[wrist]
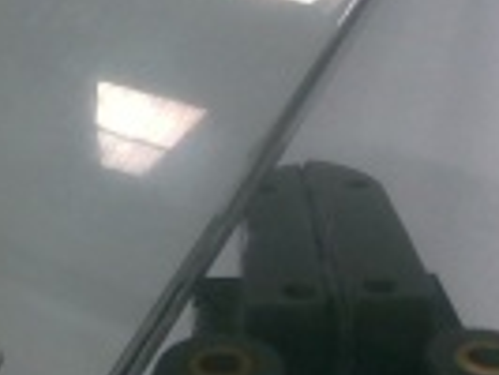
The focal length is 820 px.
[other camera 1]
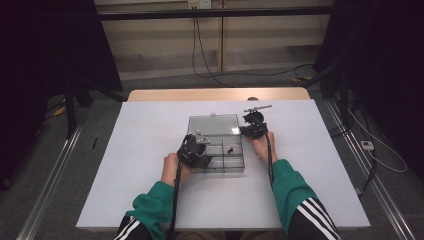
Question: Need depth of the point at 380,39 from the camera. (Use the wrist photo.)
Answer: 127mm

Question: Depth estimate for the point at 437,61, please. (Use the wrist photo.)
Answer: 124mm

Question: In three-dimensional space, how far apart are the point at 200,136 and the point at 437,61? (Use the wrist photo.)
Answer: 39mm

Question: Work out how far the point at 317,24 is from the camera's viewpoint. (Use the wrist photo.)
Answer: 117mm

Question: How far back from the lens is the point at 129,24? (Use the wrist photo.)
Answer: 128mm

